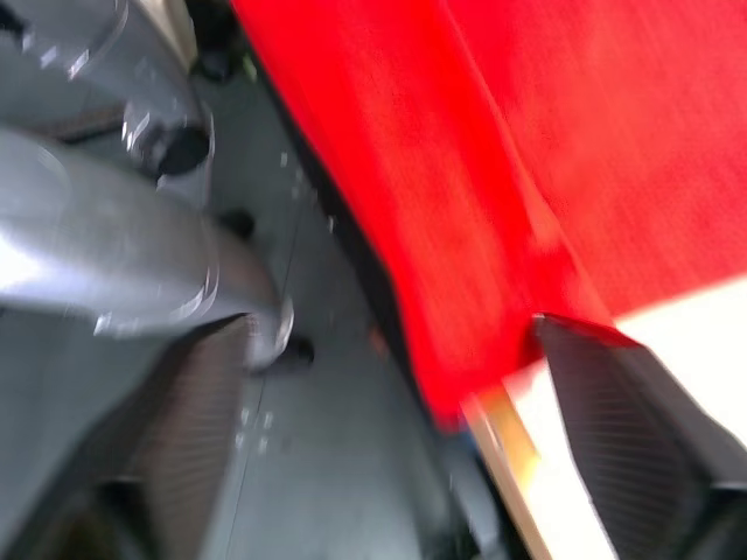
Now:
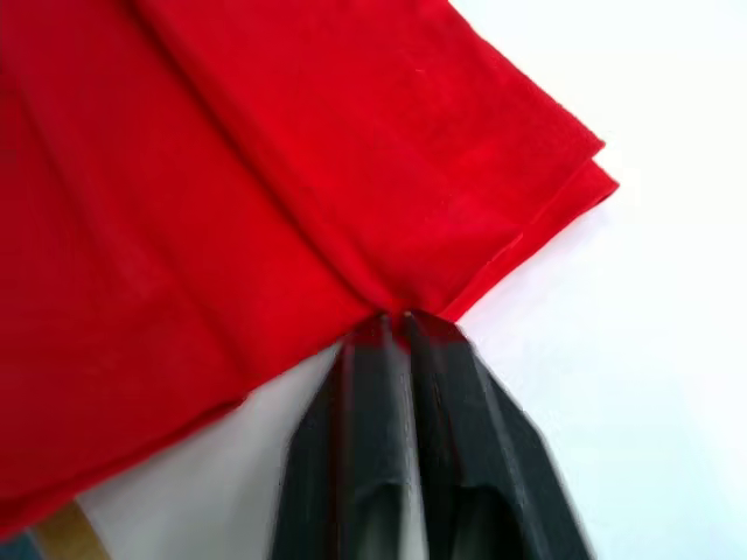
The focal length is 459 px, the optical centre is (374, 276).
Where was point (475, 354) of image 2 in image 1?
on the gripper
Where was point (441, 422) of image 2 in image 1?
on the gripper
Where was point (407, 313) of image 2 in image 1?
on the gripper
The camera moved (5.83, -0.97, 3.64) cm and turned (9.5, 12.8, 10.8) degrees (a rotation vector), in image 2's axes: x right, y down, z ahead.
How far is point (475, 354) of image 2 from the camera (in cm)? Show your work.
Same point in image 1: it moves with the camera, so can't triangulate
Depth by eye ≈ 7.5 cm
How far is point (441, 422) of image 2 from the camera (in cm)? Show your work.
Same point in image 1: it moves with the camera, so can't triangulate
Depth by eye ≈ 6.3 cm
